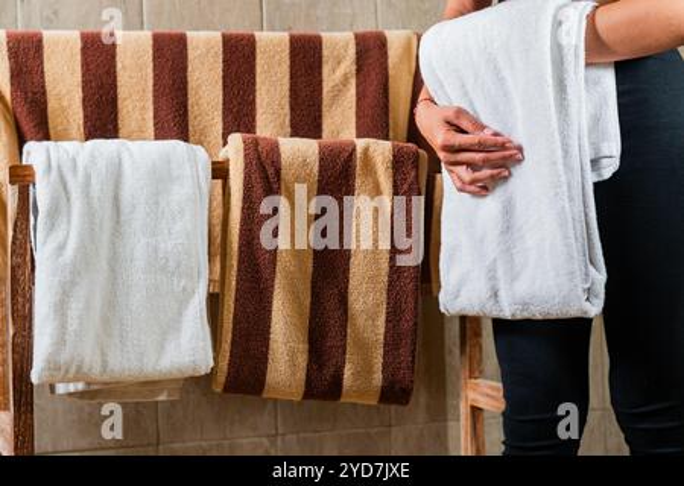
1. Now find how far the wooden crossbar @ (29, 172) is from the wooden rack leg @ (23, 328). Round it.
About 0.3 m.
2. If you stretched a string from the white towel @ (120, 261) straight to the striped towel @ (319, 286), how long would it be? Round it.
About 0.4 m.
